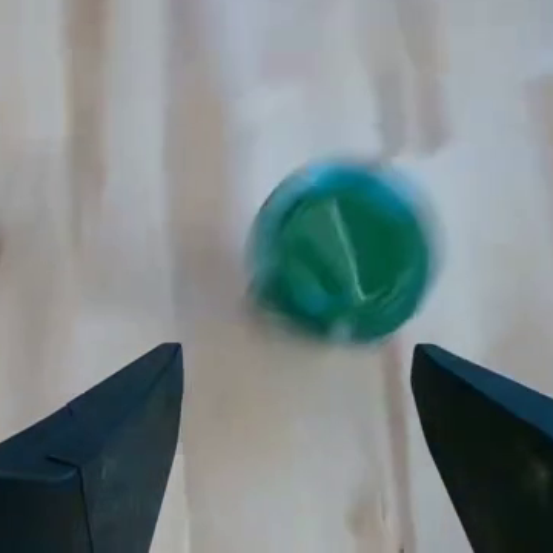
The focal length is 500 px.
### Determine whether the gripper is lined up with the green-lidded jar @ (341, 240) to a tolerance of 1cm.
No.

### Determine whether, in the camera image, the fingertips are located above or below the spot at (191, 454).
Above.

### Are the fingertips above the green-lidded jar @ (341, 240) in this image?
No.

